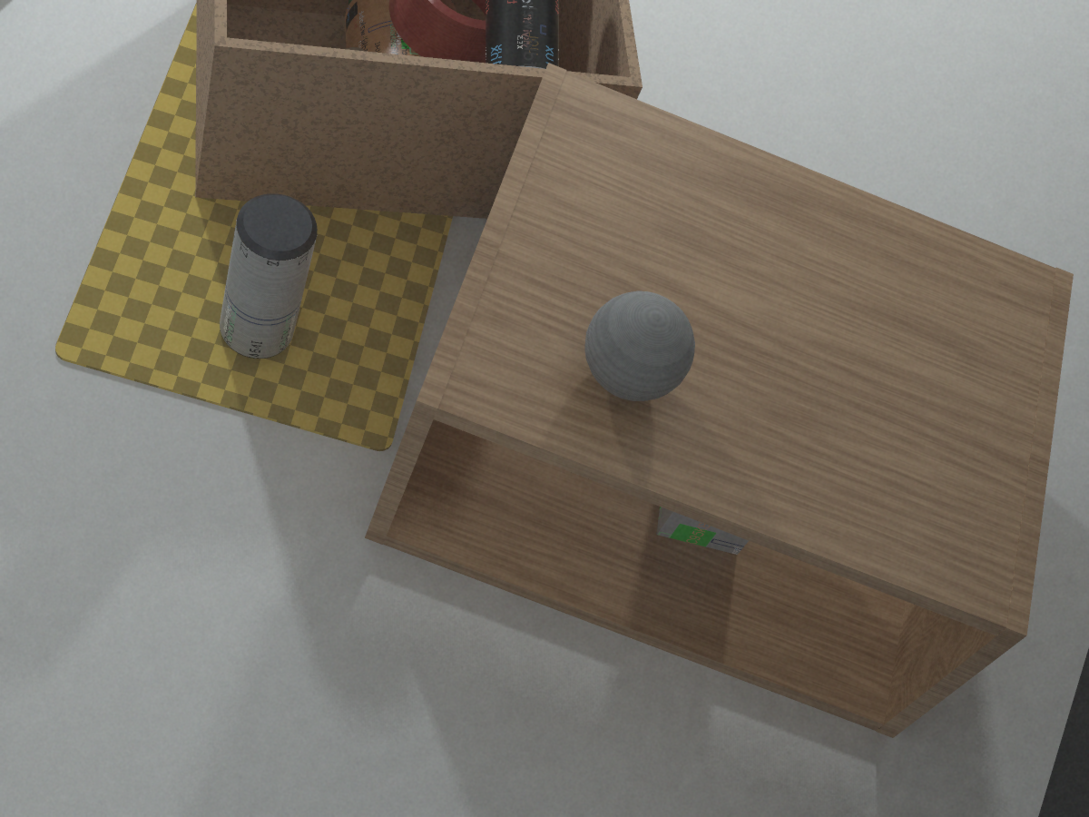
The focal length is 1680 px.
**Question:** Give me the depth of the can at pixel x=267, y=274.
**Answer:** 43.7 inches

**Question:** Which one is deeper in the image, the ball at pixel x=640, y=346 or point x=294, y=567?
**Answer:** point x=294, y=567

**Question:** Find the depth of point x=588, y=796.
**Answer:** 43.7 inches

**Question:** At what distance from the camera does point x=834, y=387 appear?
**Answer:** 42.6 inches

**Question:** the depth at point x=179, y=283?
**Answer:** 48.0 inches

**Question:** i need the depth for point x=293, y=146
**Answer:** 48.0 inches

